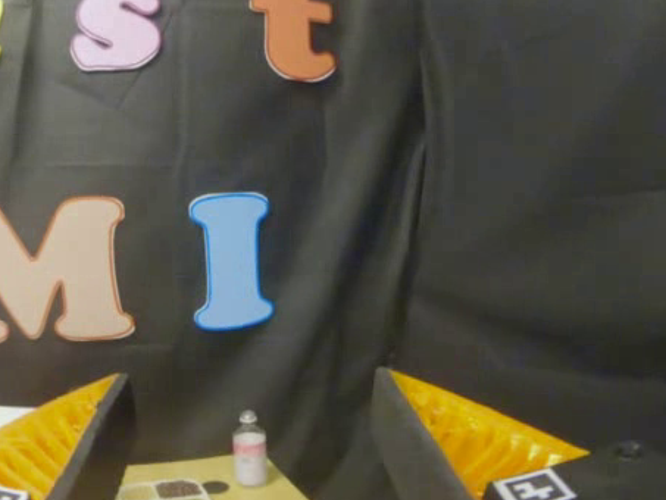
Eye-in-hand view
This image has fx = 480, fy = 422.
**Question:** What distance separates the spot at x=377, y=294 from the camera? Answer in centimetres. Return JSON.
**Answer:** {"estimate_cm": 111.5}

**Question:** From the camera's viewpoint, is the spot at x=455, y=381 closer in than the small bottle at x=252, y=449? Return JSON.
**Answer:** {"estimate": false}

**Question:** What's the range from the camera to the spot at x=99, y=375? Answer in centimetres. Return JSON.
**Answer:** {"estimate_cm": 84.8}

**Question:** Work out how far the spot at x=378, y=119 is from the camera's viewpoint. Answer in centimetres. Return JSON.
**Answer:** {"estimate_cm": 107.3}

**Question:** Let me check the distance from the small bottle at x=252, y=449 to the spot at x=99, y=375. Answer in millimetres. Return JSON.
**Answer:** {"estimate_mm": 346}

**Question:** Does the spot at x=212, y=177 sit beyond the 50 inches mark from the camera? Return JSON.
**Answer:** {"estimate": false}

